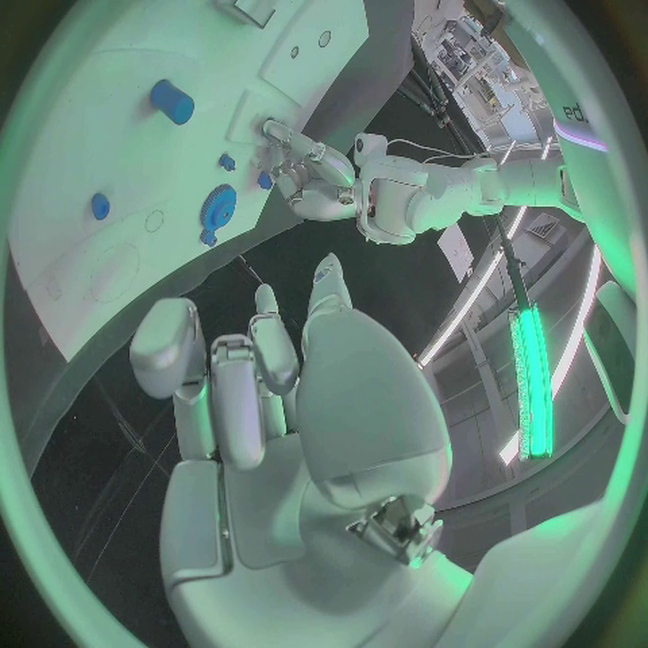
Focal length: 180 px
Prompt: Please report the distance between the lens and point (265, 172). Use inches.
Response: 10.4

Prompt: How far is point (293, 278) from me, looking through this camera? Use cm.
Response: 100.2

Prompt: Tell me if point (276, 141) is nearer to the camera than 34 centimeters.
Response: yes

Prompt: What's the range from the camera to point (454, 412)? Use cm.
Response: 225.6

